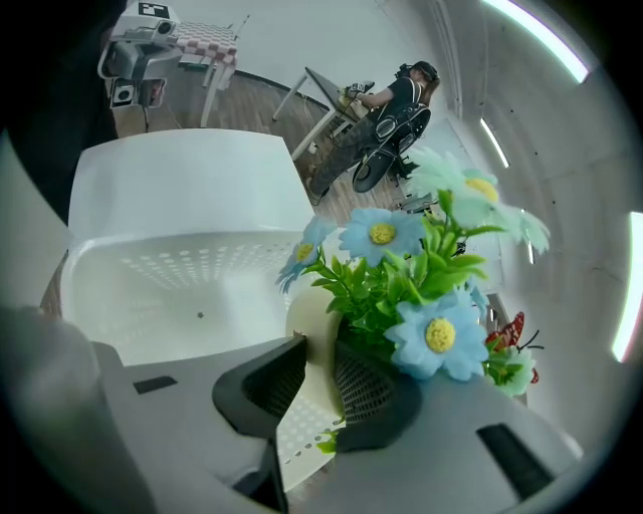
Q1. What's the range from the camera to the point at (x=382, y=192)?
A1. 117 inches

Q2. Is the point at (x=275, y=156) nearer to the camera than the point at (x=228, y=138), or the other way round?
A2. the point at (x=228, y=138)

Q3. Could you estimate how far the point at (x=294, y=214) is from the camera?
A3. 17 inches

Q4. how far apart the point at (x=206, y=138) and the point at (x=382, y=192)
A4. 131 inches

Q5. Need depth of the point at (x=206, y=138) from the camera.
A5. 11 inches

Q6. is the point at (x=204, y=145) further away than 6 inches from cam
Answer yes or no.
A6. yes

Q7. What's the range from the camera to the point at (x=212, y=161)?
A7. 11 inches

